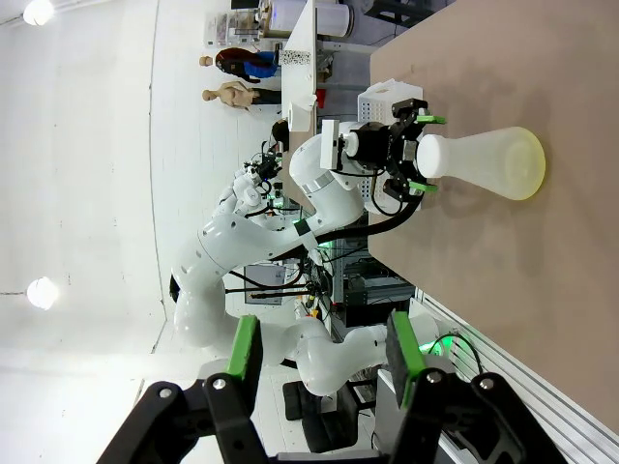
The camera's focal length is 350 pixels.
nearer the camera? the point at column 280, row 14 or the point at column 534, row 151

Closer: the point at column 534, row 151

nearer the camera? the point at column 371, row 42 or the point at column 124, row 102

Closer: the point at column 371, row 42

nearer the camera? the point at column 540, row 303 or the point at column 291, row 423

Closer: the point at column 540, row 303

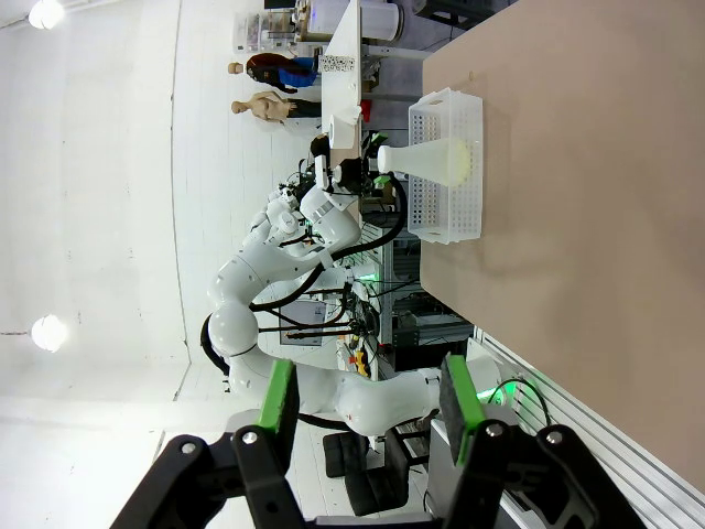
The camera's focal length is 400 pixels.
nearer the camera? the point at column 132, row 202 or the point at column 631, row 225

Closer: the point at column 631, row 225

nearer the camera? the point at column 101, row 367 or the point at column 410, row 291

Closer: the point at column 410, row 291

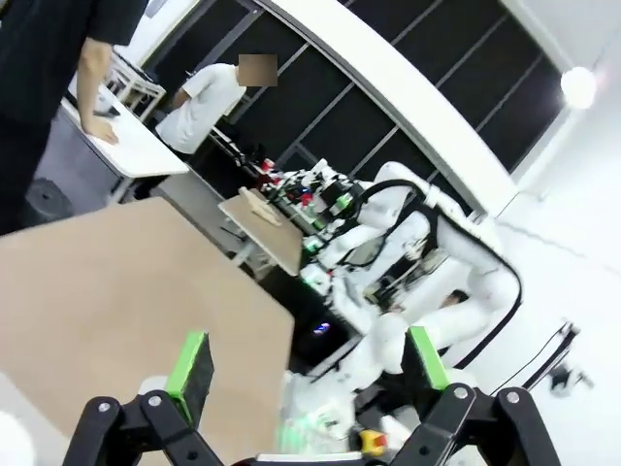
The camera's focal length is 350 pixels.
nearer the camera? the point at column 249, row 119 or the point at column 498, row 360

Closer: the point at column 498, row 360

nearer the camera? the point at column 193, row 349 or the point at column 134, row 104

Closer: the point at column 193, row 349

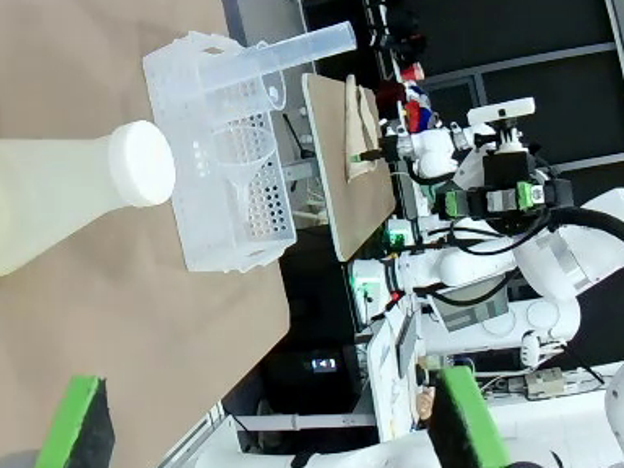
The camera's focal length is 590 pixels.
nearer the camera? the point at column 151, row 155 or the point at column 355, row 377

Closer: the point at column 151, row 155

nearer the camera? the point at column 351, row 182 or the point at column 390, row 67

Closer: the point at column 351, row 182

